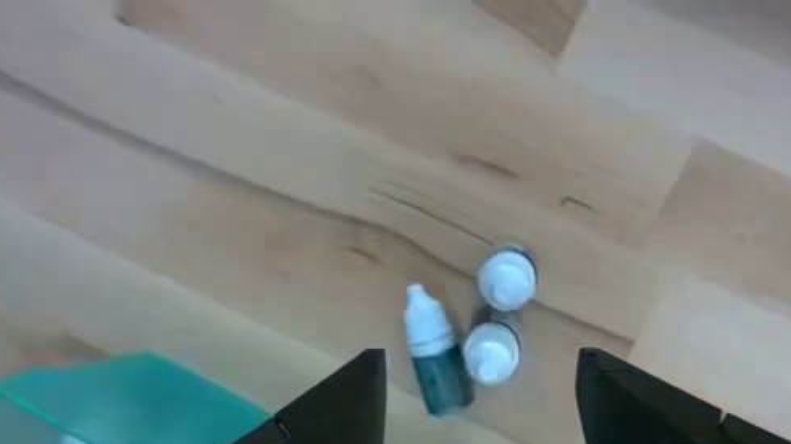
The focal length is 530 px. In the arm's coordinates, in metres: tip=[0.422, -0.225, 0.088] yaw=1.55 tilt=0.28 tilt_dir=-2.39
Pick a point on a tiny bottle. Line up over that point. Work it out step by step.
Tiny bottle: pixel (494, 339)
Where the gripper would land: (510, 321)
Error right in the picture ≈ -0.005 m
Error up in the picture ≈ -0.006 m
Picture right, in the arm's axes = (cos(yaw), sin(yaw)) = (cos(1.55), sin(1.55)) = (0.021, 1.000)
Picture up, in the arm's axes = (-sin(yaw), cos(yaw)) = (-1.000, 0.021)
Move = error right · picture right + error up · picture up = -0.005 · (0.021, 1.000) + (-0.006) · (-1.000, 0.021) = (0.006, -0.005) m
Target = tip + move = (0.422, -0.225) + (0.006, -0.005) = (0.428, -0.230) m
Length of the move = √(0.006² + (-0.005)²) = 0.008 m
Lined up before the move (within 0.02 m)? 0.008 < 0.02, so yes
